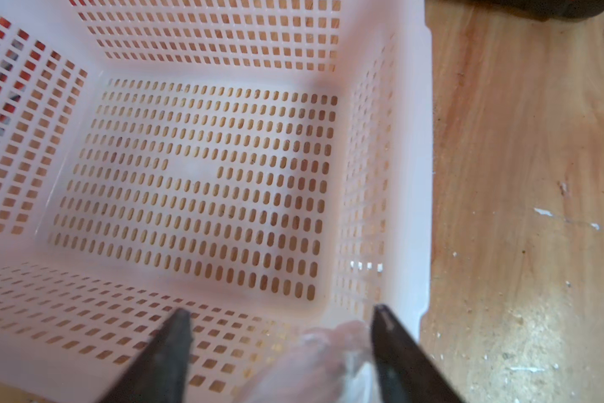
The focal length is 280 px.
Relative to the gripper, the white basket at (157, 140) is on the left.
The distance from the camera to the white basket at (157, 140) is 0.28m.
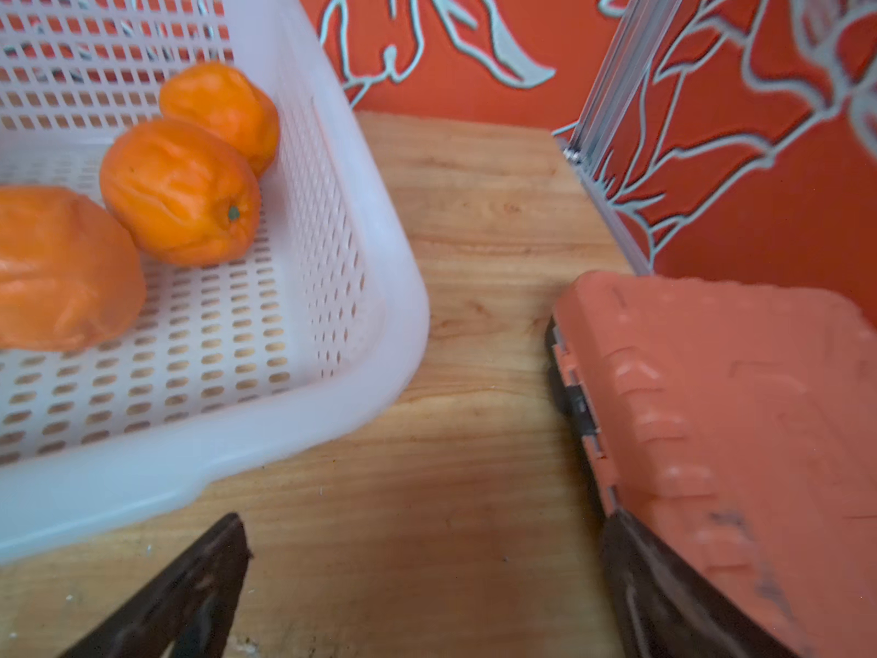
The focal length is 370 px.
Relative to the gripper, the white basket at (34, 76) is on the left.
The distance from the camera to the white basket at (34, 76) is 0.26m.
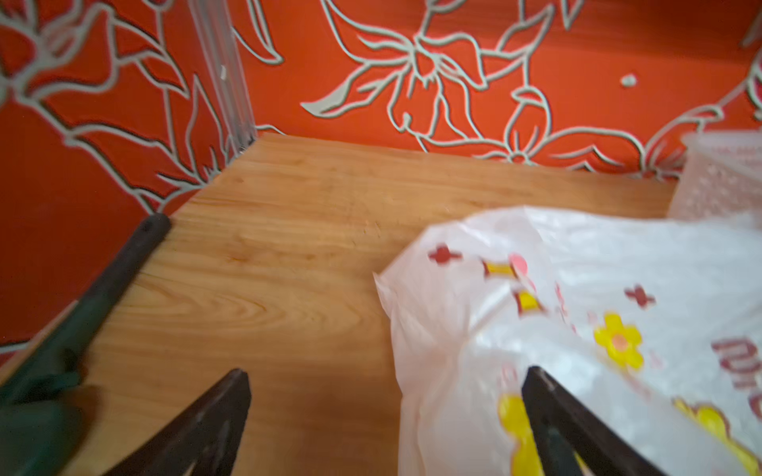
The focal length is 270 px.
Relative to the gripper, the bag at (498, 313) is on the right.
The distance from the camera to the bag at (498, 313) is 0.12m.
